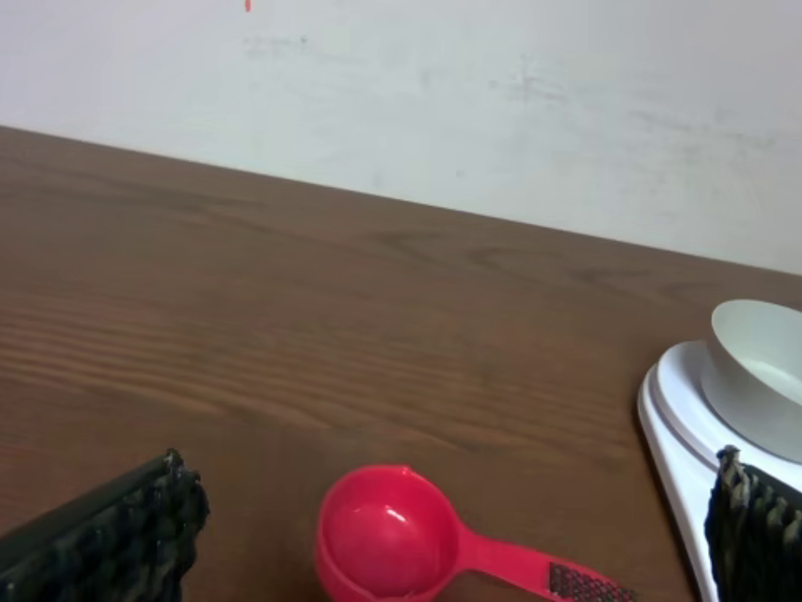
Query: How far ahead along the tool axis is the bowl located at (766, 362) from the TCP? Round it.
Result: 25 cm.
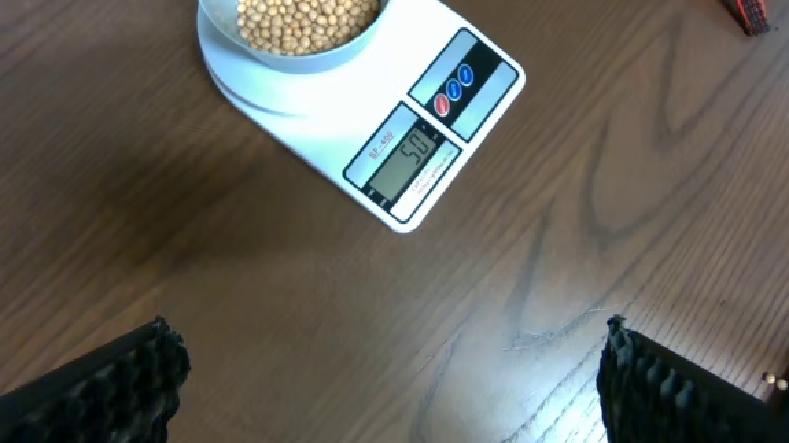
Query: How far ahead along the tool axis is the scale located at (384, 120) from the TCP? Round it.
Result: 23 cm.
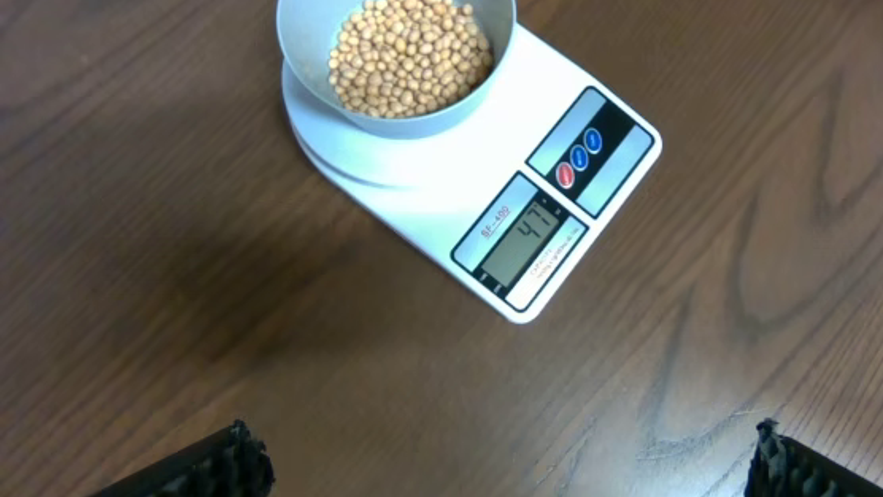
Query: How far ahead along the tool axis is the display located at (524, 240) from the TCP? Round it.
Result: 21 cm.
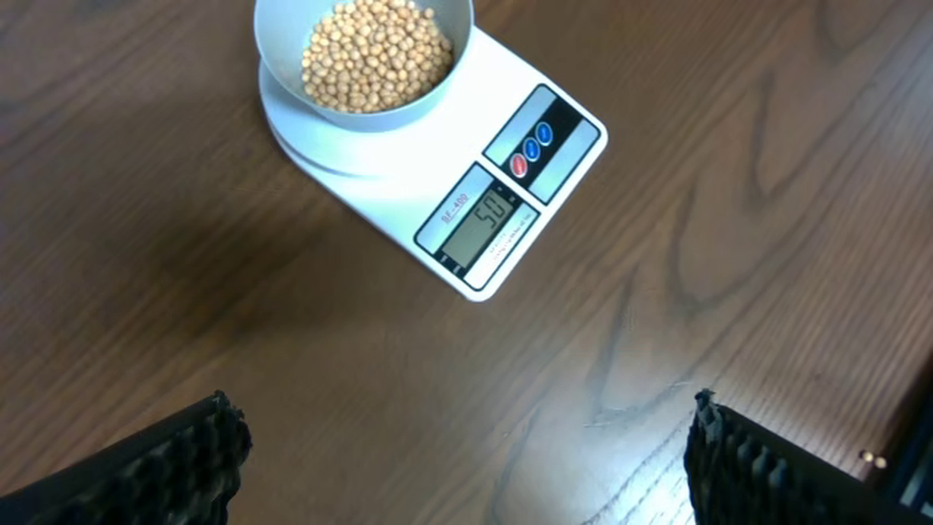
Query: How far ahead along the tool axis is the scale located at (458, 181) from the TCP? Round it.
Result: 23 cm.
